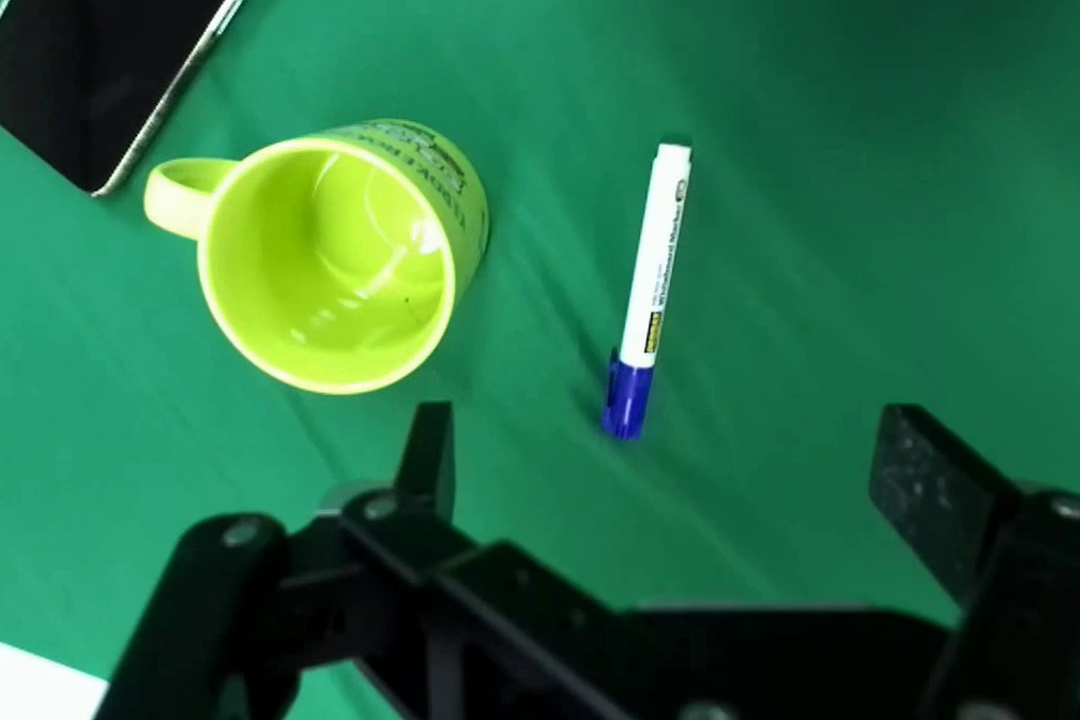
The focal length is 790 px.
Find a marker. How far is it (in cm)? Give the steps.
Pixel: (650, 281)
Endpoints: (617, 438), (676, 144)
Apparent span = √((676 − 617)² + (438 − 144)²) = 300 px
Real span ≈ 13.3 cm
Distance = focal length × real span / apparent span = 790 × 13.3 / 300 = 35.0 cm
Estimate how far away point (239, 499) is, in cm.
40.2
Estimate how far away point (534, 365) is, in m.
0.363
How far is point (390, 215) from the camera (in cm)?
34.0
